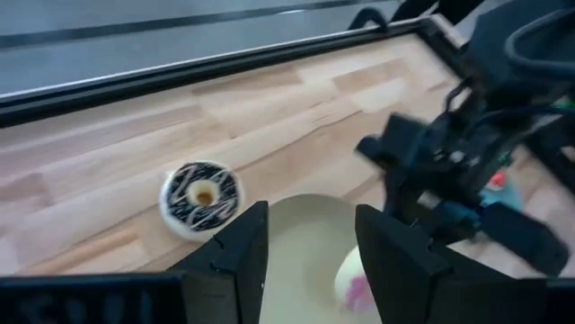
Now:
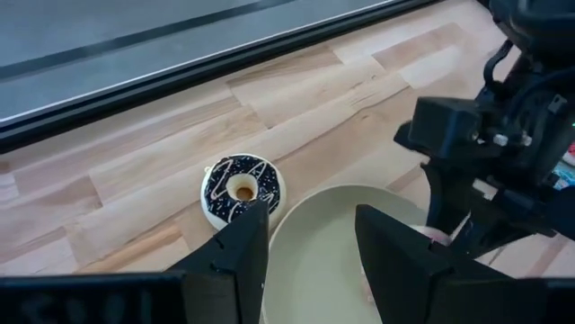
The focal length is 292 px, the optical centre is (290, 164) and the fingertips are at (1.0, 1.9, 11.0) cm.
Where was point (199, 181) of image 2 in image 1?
[158, 185]
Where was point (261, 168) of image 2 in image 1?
[223, 175]
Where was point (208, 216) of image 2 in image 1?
[167, 219]
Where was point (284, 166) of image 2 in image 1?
[245, 175]
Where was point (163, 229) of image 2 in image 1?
[118, 231]
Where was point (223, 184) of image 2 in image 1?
[184, 189]
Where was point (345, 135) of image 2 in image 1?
[303, 150]
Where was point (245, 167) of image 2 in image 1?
[207, 174]
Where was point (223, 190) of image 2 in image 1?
[184, 194]
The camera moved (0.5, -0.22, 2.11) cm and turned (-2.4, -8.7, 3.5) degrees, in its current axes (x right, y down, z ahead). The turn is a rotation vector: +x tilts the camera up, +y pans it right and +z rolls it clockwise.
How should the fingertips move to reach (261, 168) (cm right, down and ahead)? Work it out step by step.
Match in image 1: (223, 175)
Lens distortion: small
Without the rotation = (223, 175) rotated by (2.4, 8.7, -3.5) degrees = (269, 165)
Parallax in x = 269 − 261 = 8 px, too small to triangulate
Estimated depth ≈ 28.7 cm
Right of the camera = (x − centre x) × depth / focal length = (261 − 290) × 28.7 / 292 = -2.9 cm
Down from the camera = (y − centre y) × depth / focal length = (168 − 164) × 28.7 / 292 = 0.4 cm
From the fingertips = (right, down, depth) − fingertips = (-2.9, 0.4, 28.7) − (1.0, 1.9, 11.0) = (-3.9, -1.5, 17.7) cm
Between the fingers? no
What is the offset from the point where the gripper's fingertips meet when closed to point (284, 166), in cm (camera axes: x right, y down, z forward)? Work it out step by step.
Match in image 1: (245, 175)
Lens distortion: small
Without the rotation = (245, 175) rotated by (2.4, 8.7, -3.5) degrees = (290, 164)
Parallax in x = 290 − 284 = 6 px, too small to triangulate
Estimated depth ≈ 32.5 cm
Right of the camera = (x − centre x) × depth / focal length = (284 − 290) × 32.5 / 292 = -0.7 cm
Down from the camera = (y − centre y) × depth / focal length = (166 − 164) × 32.5 / 292 = 0.2 cm
From the fingertips = (right, down, depth) − fingertips = (-0.7, 0.2, 32.5) − (1.0, 1.9, 11.0) = (-1.7, -1.7, 21.5) cm
Between the fingers? no
